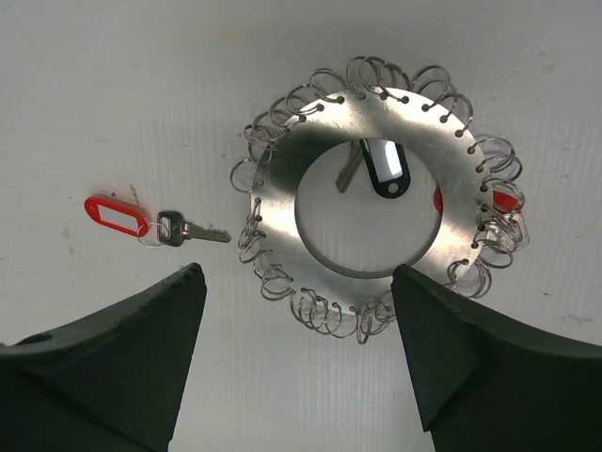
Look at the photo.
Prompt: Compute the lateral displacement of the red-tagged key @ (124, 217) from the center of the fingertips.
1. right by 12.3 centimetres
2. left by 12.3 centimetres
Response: 2

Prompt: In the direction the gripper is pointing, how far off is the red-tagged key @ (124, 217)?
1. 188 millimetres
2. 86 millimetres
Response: 2

